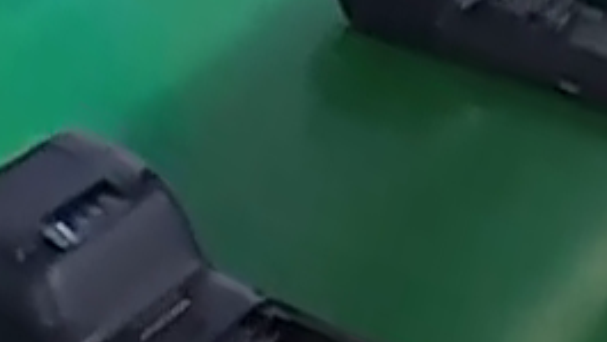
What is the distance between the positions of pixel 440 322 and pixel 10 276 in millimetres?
617

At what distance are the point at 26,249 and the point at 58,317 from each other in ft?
0.076

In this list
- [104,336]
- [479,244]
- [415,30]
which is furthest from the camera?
[479,244]

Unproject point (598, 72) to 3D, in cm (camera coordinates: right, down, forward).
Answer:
(12.2, -4.1, 60.8)

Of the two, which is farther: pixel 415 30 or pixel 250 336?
pixel 415 30

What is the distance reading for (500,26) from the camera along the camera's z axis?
624mm

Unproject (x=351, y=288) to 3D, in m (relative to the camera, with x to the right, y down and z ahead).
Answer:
(0.033, 0.081, 1.018)

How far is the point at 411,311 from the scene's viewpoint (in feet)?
3.325

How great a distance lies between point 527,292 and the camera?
0.951 metres

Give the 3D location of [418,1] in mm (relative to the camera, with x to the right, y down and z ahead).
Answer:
(49, -72, 629)

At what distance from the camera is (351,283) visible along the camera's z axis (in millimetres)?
1011

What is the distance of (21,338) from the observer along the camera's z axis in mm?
430

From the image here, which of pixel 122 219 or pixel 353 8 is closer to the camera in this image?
pixel 122 219

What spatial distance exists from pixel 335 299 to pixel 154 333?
59.3 cm

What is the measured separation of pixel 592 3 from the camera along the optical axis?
64.6 centimetres

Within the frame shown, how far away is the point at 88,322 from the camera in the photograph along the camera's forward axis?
436mm

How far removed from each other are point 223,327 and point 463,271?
538mm

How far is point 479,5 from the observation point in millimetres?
628

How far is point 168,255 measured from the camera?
0.456 meters

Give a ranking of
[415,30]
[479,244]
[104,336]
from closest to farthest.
[104,336] < [415,30] < [479,244]

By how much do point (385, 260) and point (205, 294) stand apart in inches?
21.63
